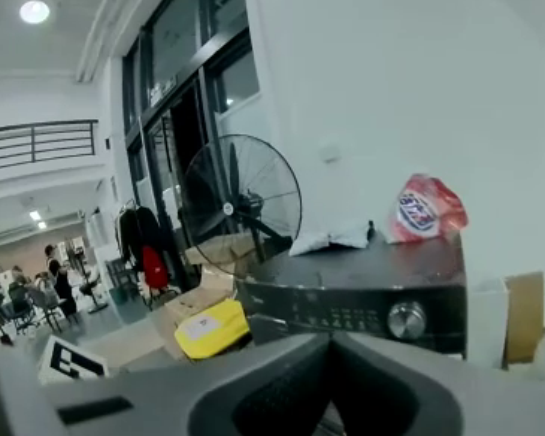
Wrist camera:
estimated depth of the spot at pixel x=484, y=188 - 0.70 m
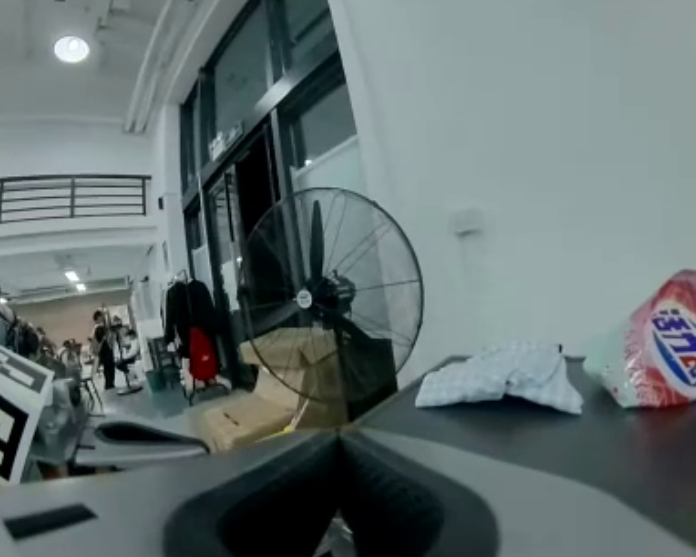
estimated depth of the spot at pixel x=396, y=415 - 0.44 m
